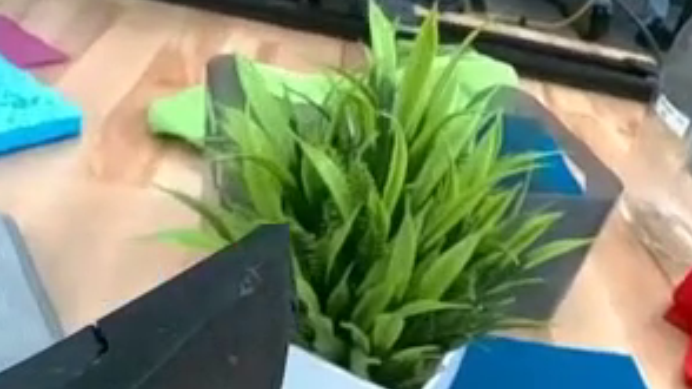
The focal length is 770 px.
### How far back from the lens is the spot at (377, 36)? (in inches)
9.2 inches

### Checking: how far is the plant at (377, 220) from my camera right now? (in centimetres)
21.7 centimetres

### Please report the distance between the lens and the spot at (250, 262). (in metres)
0.093 metres

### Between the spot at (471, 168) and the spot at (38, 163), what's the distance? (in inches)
11.6 inches

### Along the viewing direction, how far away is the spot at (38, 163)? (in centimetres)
44.5 centimetres

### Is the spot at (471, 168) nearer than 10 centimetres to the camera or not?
no

